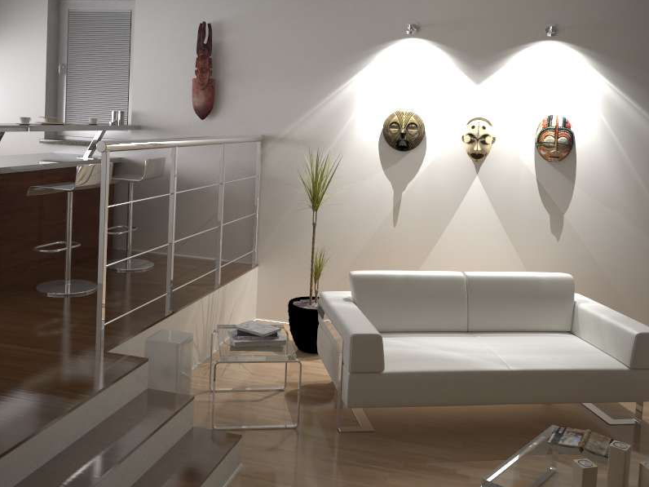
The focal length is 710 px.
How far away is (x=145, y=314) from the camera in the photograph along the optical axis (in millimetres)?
4289

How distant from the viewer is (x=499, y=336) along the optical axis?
4.42 meters

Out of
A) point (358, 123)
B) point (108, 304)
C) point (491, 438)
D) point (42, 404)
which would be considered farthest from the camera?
point (358, 123)

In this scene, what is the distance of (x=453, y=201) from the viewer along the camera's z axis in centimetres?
535

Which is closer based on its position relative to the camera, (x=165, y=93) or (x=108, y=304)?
(x=108, y=304)

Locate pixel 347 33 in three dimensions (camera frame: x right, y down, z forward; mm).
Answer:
(180, -1606, 5343)

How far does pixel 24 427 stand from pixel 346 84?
3.51 meters

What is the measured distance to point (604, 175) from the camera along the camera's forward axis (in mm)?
5063

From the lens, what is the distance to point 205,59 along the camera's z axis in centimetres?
554

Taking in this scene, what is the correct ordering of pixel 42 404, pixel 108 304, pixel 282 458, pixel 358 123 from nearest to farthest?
pixel 42 404 → pixel 282 458 → pixel 108 304 → pixel 358 123

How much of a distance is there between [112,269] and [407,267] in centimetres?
221

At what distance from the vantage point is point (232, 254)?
586 cm

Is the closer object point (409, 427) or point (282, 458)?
point (282, 458)

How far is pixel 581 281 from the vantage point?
5225 millimetres

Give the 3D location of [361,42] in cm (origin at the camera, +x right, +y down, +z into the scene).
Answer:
(28, -154, 533)

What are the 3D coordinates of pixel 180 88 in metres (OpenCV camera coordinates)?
(-1.19, -1.27, 5.75)

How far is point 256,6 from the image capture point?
5482 millimetres

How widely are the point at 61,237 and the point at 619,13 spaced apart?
170 inches

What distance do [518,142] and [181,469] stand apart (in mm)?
3313

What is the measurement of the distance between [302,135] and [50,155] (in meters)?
2.09

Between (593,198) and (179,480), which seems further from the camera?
(593,198)

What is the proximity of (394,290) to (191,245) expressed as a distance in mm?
2191

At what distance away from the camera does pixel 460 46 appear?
203 inches
